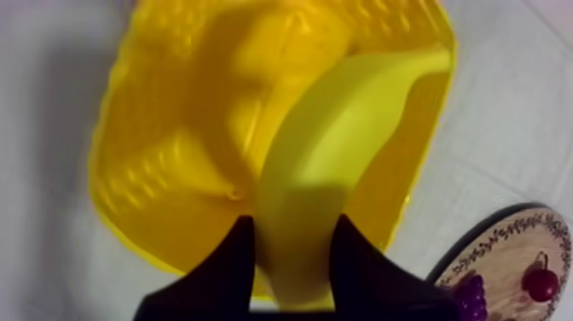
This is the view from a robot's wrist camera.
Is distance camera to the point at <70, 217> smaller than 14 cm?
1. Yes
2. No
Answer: 2
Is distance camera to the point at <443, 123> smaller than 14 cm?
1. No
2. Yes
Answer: 1
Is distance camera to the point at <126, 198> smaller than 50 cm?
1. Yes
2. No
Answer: 1
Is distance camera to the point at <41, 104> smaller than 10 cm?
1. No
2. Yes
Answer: 1
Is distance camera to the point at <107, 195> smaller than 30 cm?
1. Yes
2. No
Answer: 1
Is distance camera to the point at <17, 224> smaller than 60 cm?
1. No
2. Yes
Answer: 2
